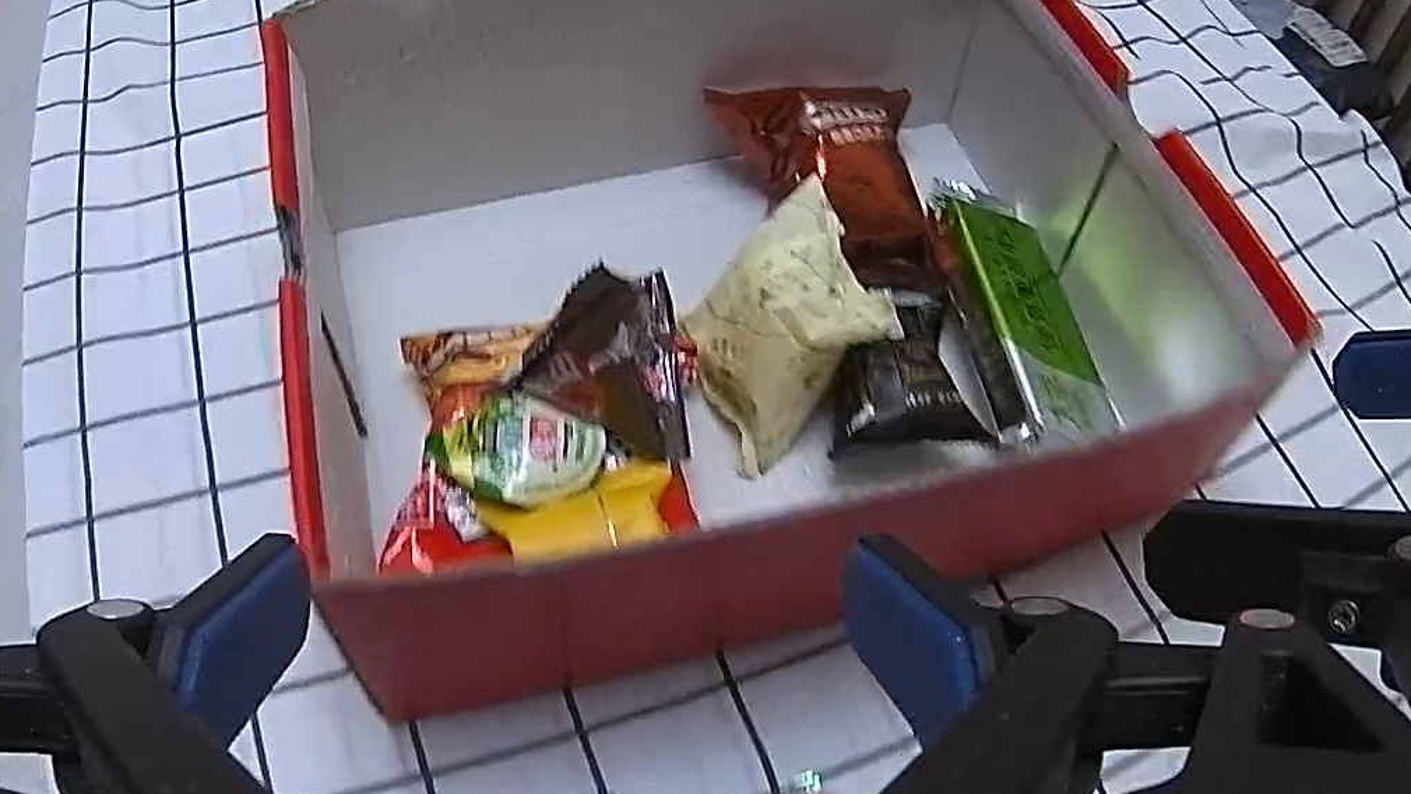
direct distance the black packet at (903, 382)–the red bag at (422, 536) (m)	0.158
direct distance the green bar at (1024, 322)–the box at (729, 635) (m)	0.151
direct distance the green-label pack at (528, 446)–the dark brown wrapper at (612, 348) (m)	0.037
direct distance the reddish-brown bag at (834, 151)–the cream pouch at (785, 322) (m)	0.080
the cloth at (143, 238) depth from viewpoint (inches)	16.2
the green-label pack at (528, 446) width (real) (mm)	42
